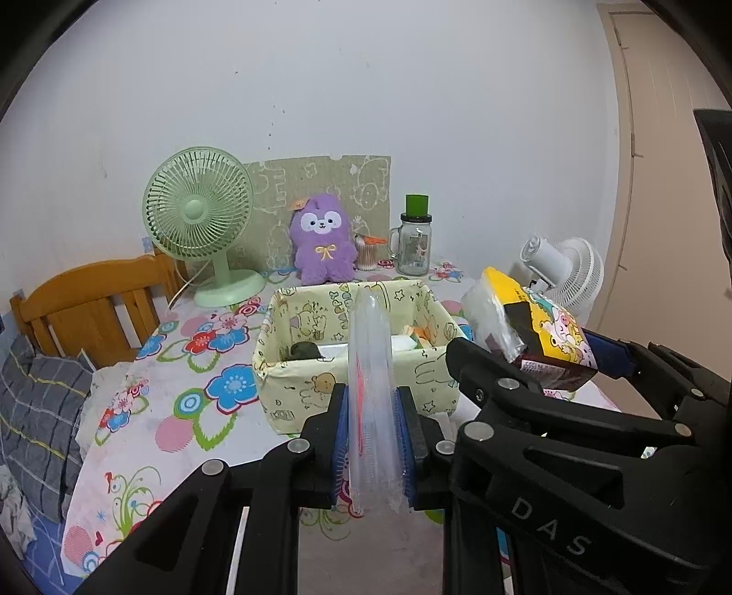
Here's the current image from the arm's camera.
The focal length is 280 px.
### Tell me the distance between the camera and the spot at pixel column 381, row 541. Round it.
Roughly 0.17 metres.

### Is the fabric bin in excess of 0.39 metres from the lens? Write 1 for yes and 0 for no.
0

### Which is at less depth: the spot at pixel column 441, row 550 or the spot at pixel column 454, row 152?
The spot at pixel column 441, row 550 is in front.

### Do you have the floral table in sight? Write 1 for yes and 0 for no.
1

